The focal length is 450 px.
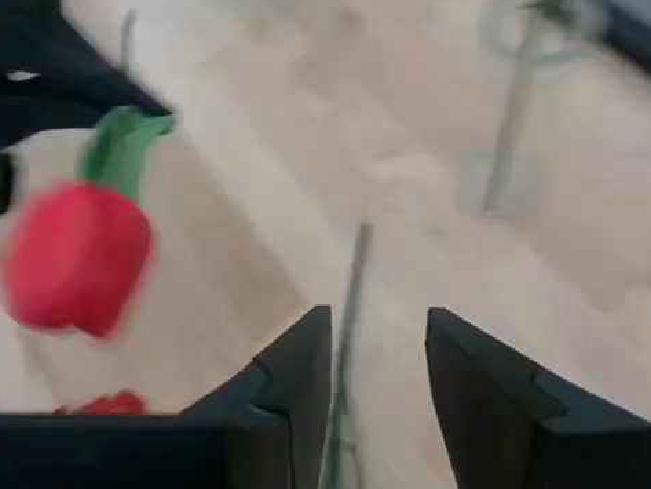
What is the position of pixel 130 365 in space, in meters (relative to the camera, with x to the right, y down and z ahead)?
(-0.140, 0.087, 0.323)

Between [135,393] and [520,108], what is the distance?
350 millimetres

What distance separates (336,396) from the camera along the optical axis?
11.29 inches

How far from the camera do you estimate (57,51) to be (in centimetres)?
19.6

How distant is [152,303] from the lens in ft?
1.11

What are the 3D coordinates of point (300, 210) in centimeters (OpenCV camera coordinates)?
(-1.8, -2.6, 34.0)

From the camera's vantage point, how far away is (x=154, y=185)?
0.38 meters

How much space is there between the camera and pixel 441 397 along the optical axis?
9.2cm

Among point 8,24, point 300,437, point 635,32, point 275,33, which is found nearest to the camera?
point 300,437

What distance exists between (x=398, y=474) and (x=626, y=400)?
0.14 meters

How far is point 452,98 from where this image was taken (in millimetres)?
347

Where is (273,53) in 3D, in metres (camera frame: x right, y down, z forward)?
(-0.046, -0.171, 0.400)

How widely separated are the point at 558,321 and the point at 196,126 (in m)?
0.32

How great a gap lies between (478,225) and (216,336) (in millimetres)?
200

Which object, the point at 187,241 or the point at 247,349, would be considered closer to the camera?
the point at 247,349

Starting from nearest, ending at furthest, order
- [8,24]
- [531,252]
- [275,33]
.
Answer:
1. [8,24]
2. [531,252]
3. [275,33]

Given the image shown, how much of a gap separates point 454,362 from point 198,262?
0.28m

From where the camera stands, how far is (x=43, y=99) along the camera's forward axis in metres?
0.21

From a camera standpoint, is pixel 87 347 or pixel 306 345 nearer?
pixel 306 345

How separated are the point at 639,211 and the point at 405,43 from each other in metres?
0.22

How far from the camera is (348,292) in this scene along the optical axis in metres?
0.31

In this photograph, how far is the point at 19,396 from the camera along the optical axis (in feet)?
1.09

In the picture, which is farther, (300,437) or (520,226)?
(520,226)
